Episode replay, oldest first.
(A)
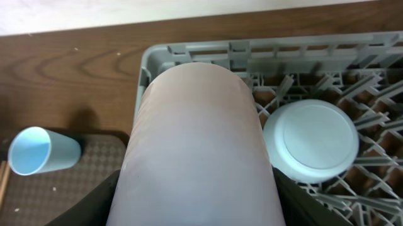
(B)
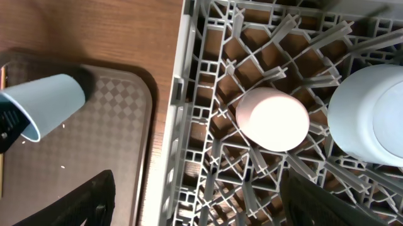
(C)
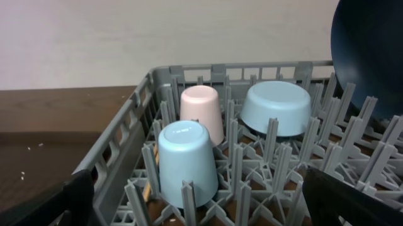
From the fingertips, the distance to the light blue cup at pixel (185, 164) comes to 12 centimeters.
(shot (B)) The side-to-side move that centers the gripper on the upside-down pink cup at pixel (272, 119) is 7 centimeters to the right.
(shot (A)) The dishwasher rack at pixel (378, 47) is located 34 centimeters from the end effector's fingertips.
